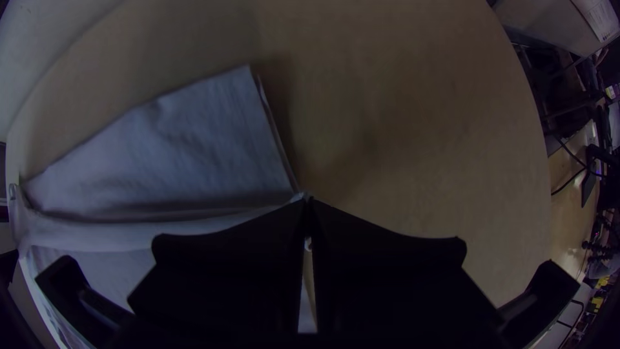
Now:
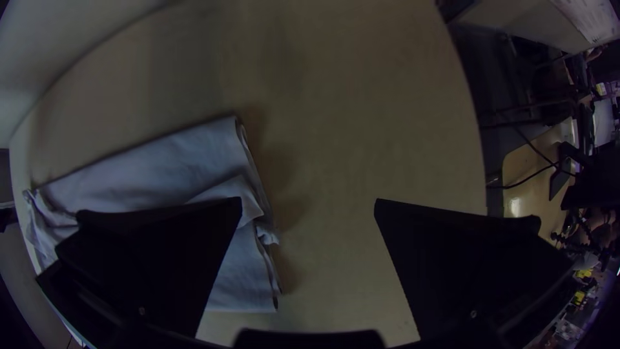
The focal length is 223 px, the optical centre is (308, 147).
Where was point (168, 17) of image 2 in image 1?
out of view
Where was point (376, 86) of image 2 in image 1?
[439, 57]
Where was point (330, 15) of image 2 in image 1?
out of view
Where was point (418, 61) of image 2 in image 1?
[474, 37]
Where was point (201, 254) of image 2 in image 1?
on the gripper
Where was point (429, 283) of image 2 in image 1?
on the gripper
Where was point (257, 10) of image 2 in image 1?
out of view
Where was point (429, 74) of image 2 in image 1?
[488, 52]
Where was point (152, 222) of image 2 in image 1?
on the gripper
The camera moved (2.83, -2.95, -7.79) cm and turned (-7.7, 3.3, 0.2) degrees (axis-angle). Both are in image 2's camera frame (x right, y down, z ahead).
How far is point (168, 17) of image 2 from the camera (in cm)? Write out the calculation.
Match in image 1: out of view, so can't triangulate
Estimated depth: about 20.8 cm
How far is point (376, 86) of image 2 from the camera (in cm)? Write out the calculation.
Match in image 1: (439, 57)
Lens distortion: too large to triangulate
Estimated depth: about 22.3 cm
